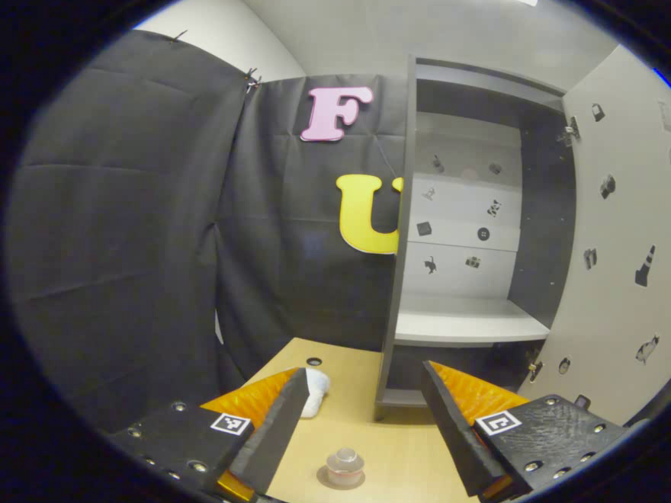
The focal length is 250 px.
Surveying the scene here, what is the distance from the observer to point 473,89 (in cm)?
34.0

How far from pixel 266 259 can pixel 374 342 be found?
0.576 m

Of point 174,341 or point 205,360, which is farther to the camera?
point 205,360

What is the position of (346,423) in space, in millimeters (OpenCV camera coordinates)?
(11, 524, 500)

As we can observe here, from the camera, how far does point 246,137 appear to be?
92.5 cm

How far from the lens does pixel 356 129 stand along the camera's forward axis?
0.864 metres

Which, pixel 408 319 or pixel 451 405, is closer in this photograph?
pixel 451 405

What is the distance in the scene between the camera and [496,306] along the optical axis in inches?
21.44

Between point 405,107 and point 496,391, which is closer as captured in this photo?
point 496,391

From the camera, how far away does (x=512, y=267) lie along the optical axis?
59.2 cm

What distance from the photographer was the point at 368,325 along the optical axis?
910 millimetres

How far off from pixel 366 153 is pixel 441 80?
1.742 ft

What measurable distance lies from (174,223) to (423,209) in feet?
2.828

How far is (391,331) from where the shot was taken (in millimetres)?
412

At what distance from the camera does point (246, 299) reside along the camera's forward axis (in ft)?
3.197

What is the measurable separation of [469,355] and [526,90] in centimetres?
84.6

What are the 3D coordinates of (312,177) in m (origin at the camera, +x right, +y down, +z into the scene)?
(-0.095, -0.322, 0.901)
